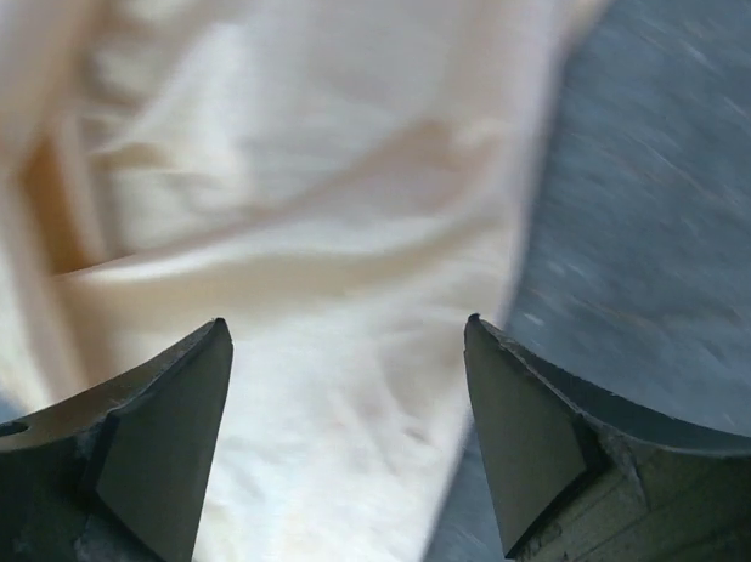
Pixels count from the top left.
Operator: From the fingertips, how far forward (along the gripper axis) is the cloth seen at (235, 149) (m)? Return JSON.
Robot: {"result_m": 0.118}
Operator: Relative to the gripper, how far over to the left or right is the cloth seen at (235, 149) (m)? Return JSON. Use signs: + is right.
Robot: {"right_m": -0.053}
